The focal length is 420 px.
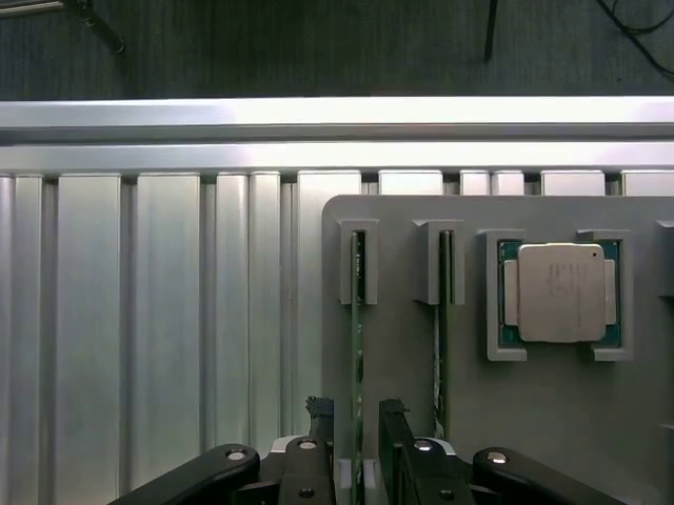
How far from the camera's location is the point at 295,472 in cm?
9.5

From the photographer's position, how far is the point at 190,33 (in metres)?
1.06

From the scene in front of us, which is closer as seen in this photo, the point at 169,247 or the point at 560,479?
the point at 560,479

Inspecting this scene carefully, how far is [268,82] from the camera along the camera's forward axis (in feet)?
3.46

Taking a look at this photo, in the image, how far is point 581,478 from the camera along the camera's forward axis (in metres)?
0.19

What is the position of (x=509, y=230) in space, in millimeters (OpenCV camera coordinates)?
(77, -12, 183)

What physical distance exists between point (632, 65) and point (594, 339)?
4.029 ft

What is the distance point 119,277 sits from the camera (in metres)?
0.20

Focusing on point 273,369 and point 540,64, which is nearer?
point 273,369

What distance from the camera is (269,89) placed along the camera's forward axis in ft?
3.46

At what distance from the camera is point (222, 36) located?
1062 mm

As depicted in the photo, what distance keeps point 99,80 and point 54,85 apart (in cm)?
11.9

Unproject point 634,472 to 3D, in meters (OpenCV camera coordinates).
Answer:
(0.139, 0.100, 0.191)

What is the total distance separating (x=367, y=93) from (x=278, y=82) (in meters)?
0.23

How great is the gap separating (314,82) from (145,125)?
933 millimetres

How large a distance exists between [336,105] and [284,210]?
0.06 meters

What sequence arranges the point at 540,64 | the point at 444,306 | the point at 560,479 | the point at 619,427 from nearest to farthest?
the point at 560,479 → the point at 444,306 → the point at 619,427 → the point at 540,64

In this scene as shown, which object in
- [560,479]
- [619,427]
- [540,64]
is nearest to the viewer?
[560,479]

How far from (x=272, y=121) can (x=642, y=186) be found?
0.18m

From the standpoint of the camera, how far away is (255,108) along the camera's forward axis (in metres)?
0.20

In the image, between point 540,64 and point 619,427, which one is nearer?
point 619,427

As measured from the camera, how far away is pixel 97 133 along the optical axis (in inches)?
8.10

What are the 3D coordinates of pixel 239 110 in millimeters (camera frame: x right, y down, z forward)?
(-48, -73, 205)
